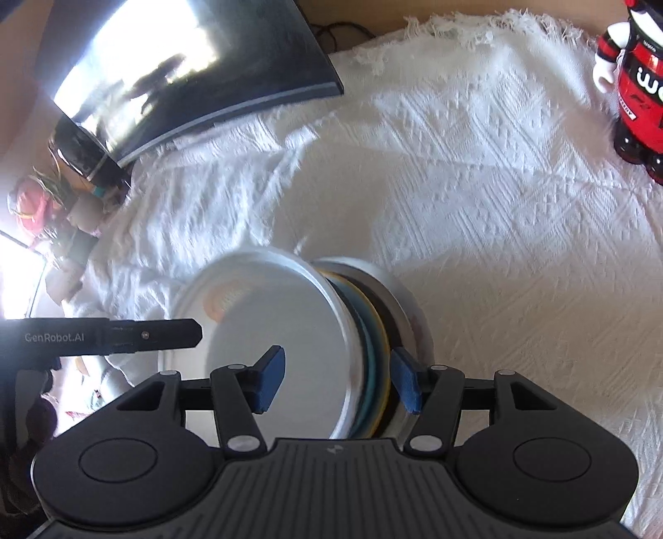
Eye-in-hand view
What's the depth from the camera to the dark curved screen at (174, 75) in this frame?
Approx. 332 mm.
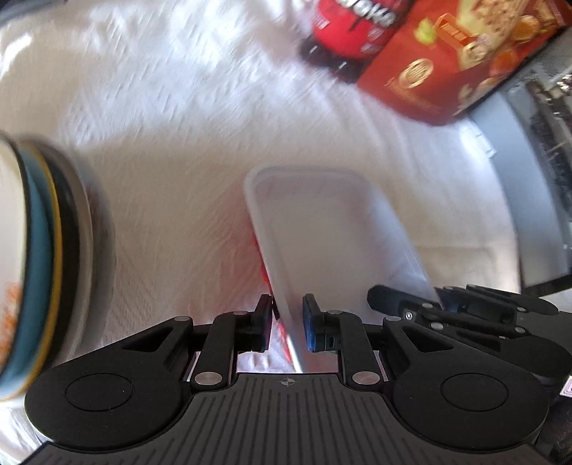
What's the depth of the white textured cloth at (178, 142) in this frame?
Approx. 194 mm.
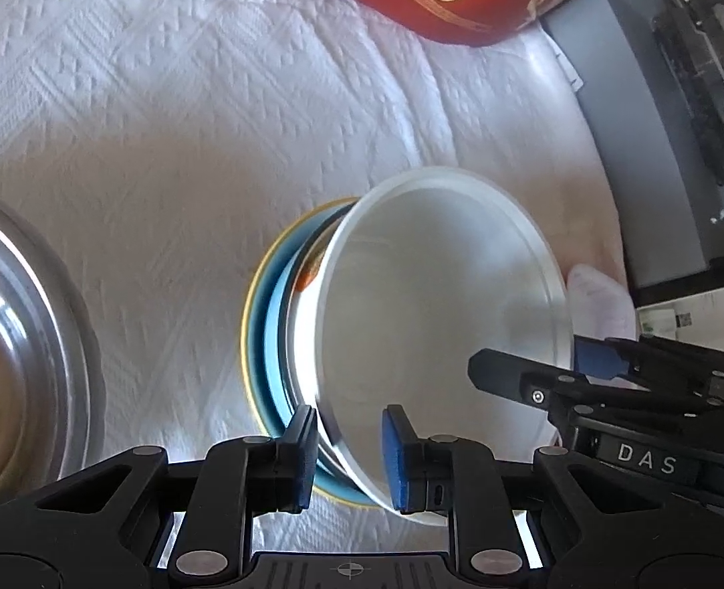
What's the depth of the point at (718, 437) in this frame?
Approx. 121 mm.
